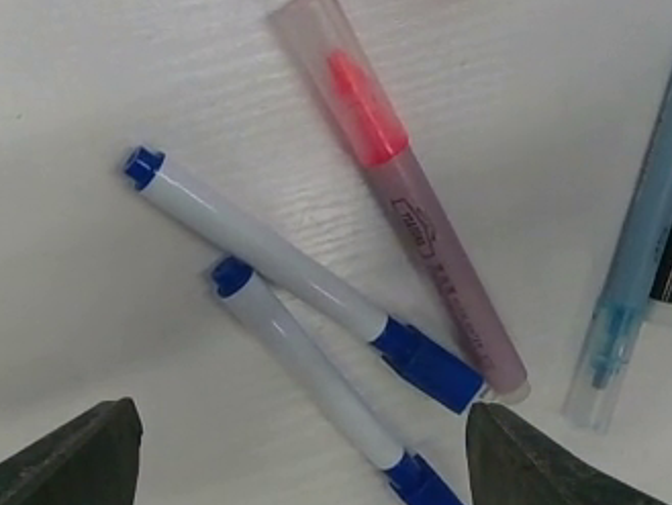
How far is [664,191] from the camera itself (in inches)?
8.42

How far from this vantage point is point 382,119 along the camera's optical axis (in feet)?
0.59

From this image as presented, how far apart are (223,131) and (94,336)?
54 mm

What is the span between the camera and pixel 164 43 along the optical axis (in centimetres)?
16.8

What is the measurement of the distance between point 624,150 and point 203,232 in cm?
11.5

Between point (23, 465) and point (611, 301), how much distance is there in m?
0.17

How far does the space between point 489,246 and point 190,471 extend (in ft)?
0.31

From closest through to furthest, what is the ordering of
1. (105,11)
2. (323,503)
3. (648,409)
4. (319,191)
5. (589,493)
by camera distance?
(589,493) → (105,11) → (319,191) → (323,503) → (648,409)

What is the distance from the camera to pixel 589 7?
0.20 metres

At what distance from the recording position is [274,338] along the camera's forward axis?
18.8 centimetres

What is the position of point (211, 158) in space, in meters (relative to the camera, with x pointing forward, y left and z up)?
(0.177, 0.027, 0.020)

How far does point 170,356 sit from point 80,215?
0.04 m

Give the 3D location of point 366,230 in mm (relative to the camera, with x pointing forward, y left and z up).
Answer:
(195, -7, 5)

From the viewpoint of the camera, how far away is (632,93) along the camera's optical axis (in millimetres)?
211

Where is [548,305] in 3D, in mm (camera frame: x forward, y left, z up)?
(220, -59, -15)

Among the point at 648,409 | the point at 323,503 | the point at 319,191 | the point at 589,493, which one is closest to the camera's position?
the point at 589,493

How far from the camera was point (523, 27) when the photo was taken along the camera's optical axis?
0.20 meters

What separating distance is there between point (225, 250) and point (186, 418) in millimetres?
43

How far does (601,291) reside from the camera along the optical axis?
0.23m

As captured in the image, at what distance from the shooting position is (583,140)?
0.21 metres

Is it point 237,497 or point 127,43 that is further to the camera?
point 237,497

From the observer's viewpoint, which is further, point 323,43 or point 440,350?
point 440,350

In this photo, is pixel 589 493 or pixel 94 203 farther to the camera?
pixel 94 203
